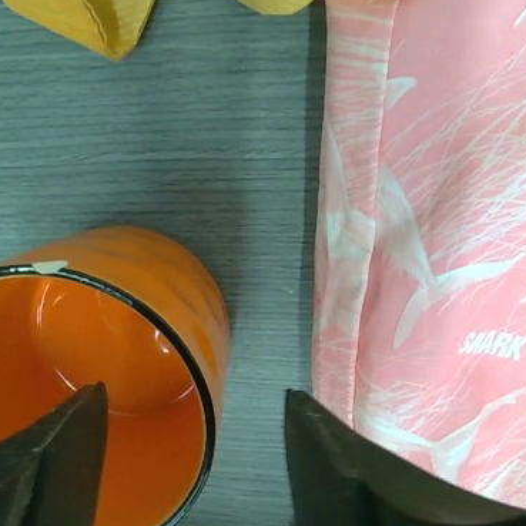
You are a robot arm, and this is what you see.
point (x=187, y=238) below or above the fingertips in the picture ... above
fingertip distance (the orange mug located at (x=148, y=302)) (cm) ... 3.1
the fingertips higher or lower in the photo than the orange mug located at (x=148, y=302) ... lower
